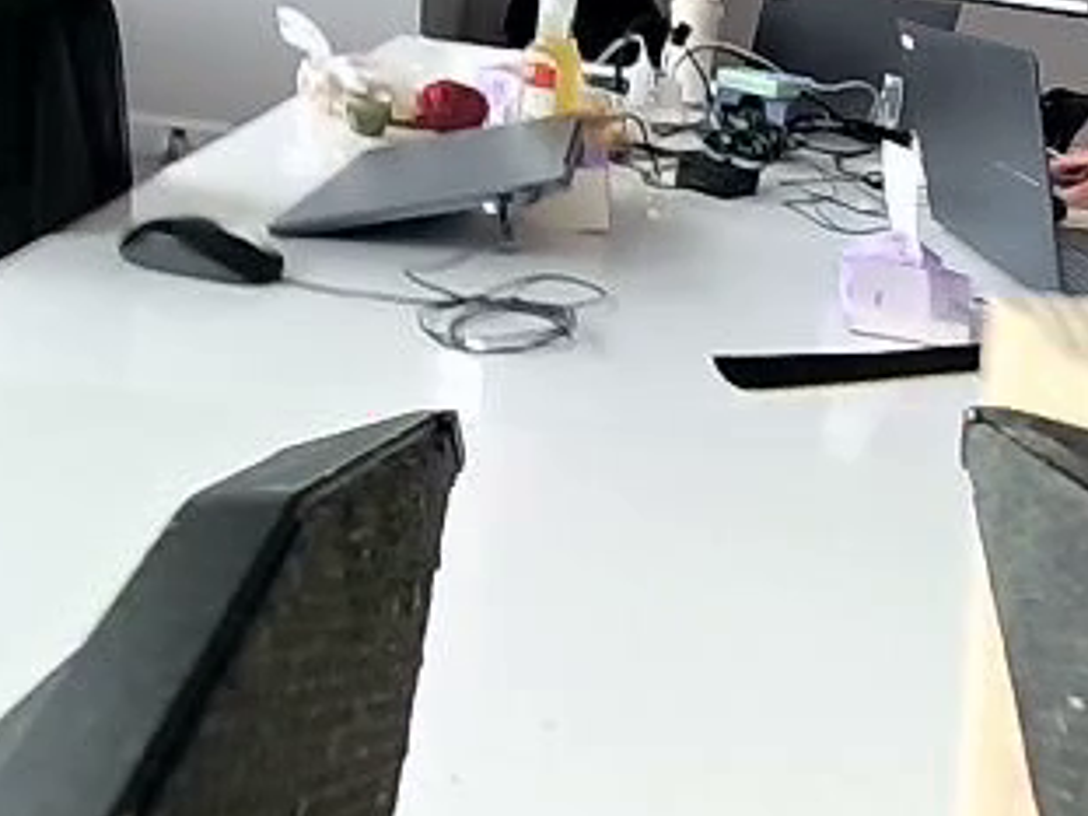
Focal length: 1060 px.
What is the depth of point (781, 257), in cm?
100.7
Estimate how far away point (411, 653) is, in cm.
9.2
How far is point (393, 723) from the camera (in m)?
0.09
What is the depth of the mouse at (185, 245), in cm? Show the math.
Actual size ≈ 10.1 cm
Edge pixels: (128, 236), (280, 261)
Size in the image = √((280 − 128)² + (261 − 236)²) = 154 px
Depth = focal length × actual size / size in the image = 1060 × 10.1 / 154 = 69.5 cm
